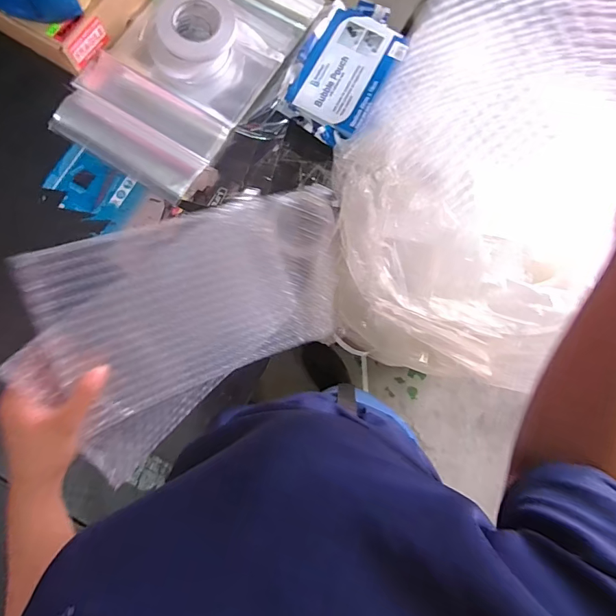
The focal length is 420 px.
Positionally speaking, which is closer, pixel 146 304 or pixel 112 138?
pixel 146 304

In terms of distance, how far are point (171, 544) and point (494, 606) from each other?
0.507ft

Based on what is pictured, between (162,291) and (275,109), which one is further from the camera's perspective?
(275,109)

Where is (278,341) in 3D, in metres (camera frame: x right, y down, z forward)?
(-0.037, 0.037, 0.508)

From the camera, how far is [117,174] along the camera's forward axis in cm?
67.7

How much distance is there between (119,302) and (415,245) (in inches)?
17.65

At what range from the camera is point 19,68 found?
68.1 centimetres

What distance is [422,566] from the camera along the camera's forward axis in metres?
0.178

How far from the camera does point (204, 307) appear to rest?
1.448ft

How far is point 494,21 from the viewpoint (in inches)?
10.47

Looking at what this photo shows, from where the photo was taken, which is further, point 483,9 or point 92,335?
point 92,335

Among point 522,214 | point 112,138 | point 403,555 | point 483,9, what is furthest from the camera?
point 522,214

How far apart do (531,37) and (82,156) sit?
2.199 ft

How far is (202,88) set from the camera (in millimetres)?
720

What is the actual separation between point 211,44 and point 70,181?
0.326 m

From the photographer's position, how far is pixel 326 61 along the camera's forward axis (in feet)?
2.265

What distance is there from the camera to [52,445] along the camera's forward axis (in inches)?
14.38

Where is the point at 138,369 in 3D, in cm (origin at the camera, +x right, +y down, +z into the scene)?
(-17.1, 5.9, 42.2)

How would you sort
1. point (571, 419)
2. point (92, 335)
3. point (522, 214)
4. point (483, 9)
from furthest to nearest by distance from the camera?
1. point (522, 214)
2. point (92, 335)
3. point (571, 419)
4. point (483, 9)

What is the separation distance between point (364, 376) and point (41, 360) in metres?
1.140

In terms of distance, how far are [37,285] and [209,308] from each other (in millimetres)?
160

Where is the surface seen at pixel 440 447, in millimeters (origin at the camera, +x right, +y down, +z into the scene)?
(419, 435, 1407)

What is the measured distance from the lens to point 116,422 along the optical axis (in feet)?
1.381
